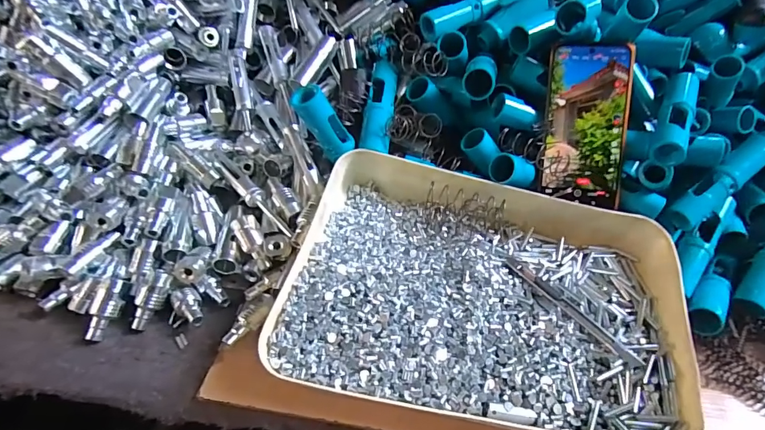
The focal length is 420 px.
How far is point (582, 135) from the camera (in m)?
0.398
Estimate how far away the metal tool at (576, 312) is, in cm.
36.9
